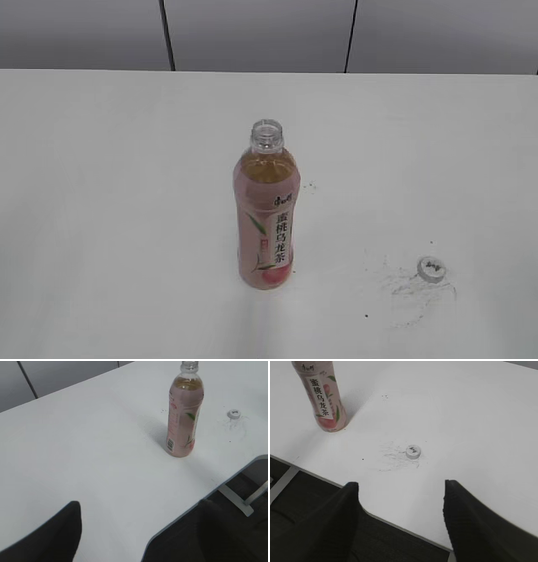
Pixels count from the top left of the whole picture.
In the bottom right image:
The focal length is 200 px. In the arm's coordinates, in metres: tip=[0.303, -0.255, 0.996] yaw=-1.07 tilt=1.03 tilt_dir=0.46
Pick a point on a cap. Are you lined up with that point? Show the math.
Cap: at (413, 451)
Spot straight below the gripper: (389, 558)
Error right in the image ≈ 0.042 m
Error up in the image ≈ 0.189 m
Image right, in the arm's axes = (cos(yaw), sin(yaw)) = (cos(-1.07), sin(-1.07)) = (0.480, -0.877)
Image up, in the arm's axes = (-sin(yaw), cos(yaw)) = (0.877, 0.480)
Move = error right × image right + error up × image up = 0.042 × (0.480, -0.877) + 0.189 × (0.877, 0.480) = (0.186, 0.054) m
New position = tip + move = (0.303, -0.255) + (0.186, 0.054) = (0.489, -0.201) m
Distance to move = √(0.186² + 0.054²) = 0.194 m
Lined up (within 0.02 m)? 0.194 ≥ 0.02, so no
